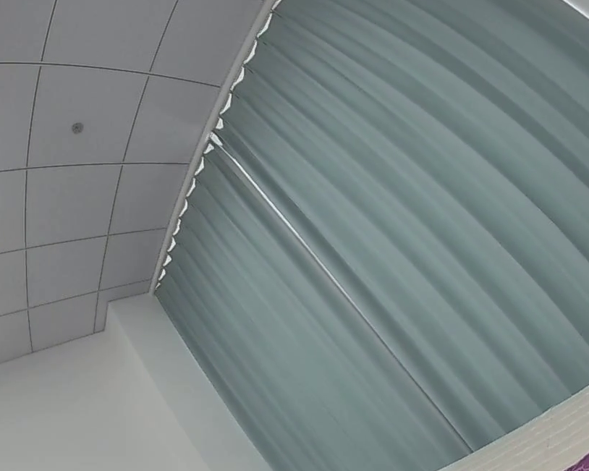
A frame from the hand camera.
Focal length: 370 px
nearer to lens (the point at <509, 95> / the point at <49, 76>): the point at <509, 95>
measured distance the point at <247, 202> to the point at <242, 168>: 22 centimetres
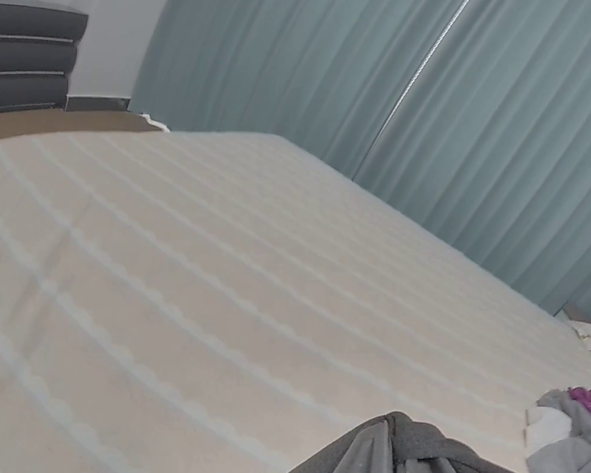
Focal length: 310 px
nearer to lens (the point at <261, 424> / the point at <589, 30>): the point at <261, 424>
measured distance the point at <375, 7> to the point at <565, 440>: 171 centimetres
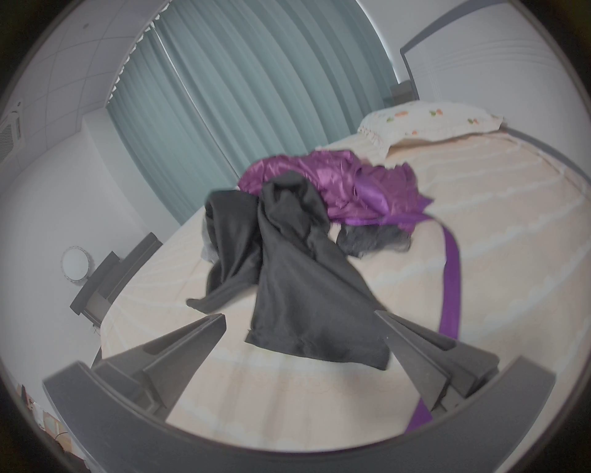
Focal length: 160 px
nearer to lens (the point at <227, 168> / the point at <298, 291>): the point at <298, 291>
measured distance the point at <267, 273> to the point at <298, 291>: 5 centimetres
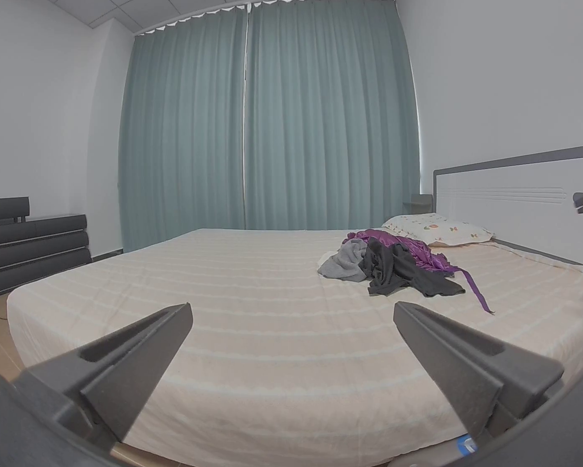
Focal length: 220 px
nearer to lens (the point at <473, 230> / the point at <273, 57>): the point at <473, 230>
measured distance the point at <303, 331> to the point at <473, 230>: 112 centimetres
